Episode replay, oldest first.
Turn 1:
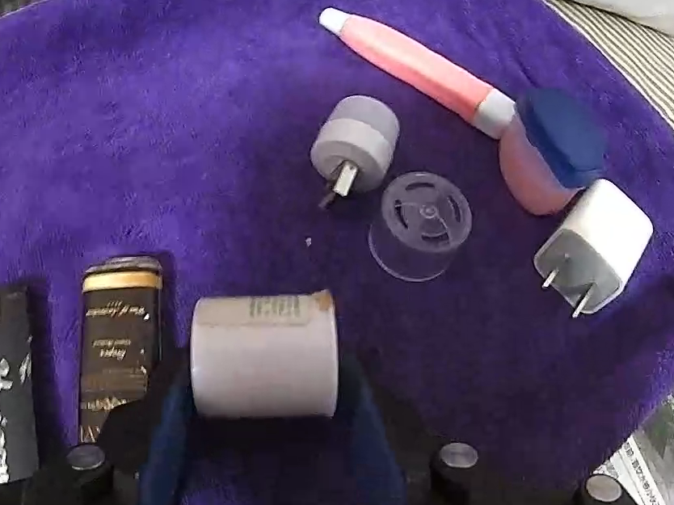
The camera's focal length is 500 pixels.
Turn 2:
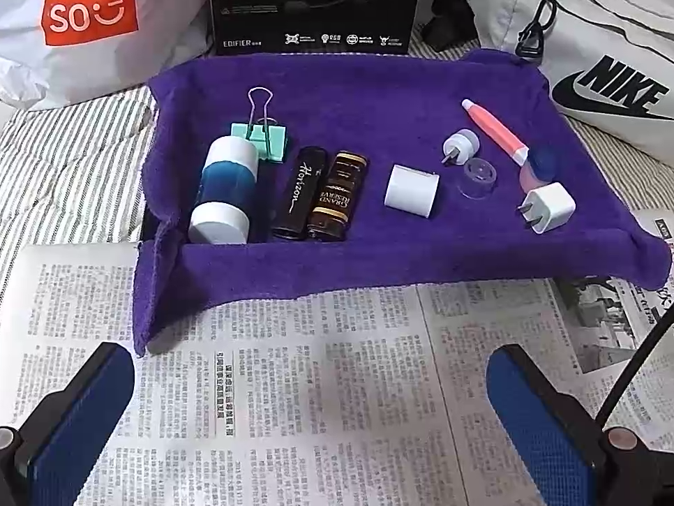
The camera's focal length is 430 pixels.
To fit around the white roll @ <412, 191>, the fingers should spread 3.2 centimetres.
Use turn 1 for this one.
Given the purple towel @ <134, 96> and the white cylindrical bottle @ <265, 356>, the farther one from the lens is the purple towel.
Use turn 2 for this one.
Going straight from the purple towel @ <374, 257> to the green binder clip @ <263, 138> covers 13.3 centimetres.
